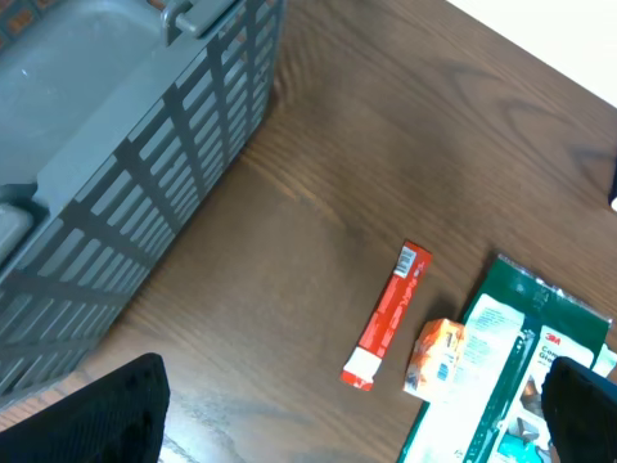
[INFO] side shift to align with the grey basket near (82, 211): left 13.4 cm
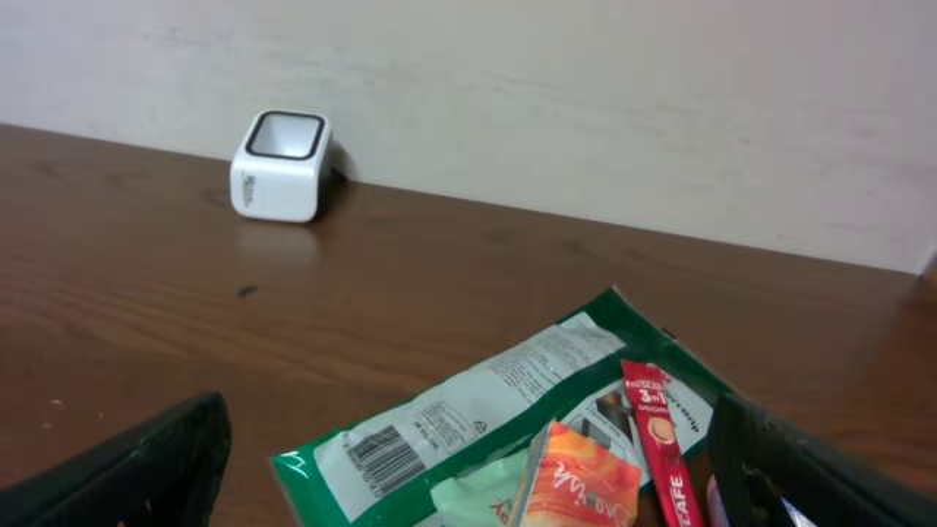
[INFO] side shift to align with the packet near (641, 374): right 11.7 cm
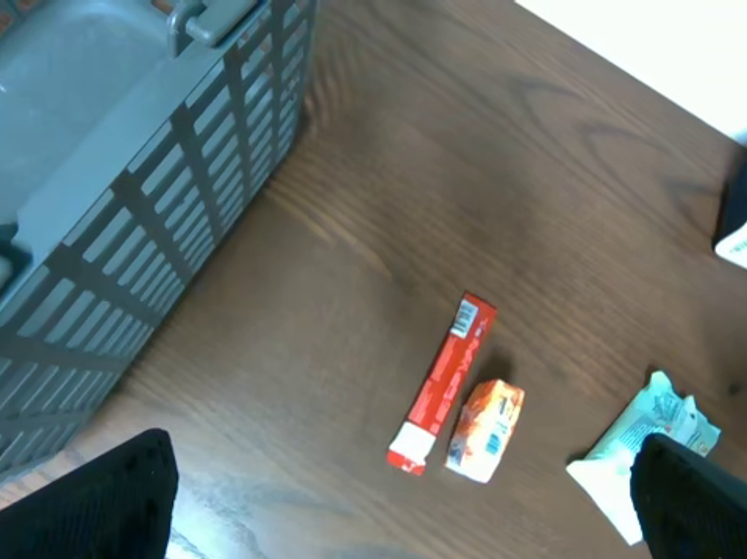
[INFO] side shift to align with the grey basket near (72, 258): left 13.4 cm
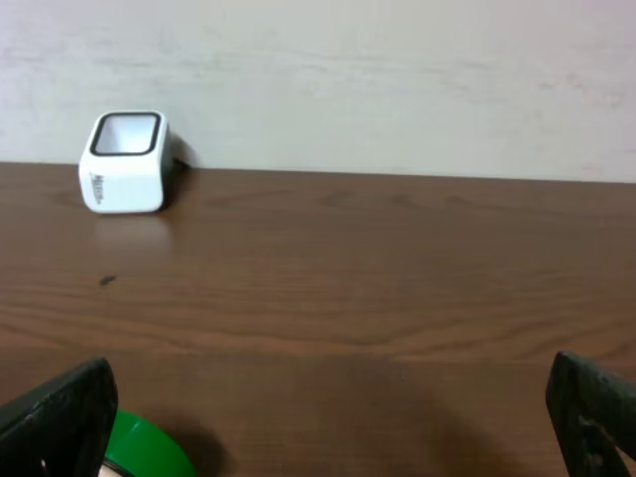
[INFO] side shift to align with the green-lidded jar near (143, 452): left 8.0 cm
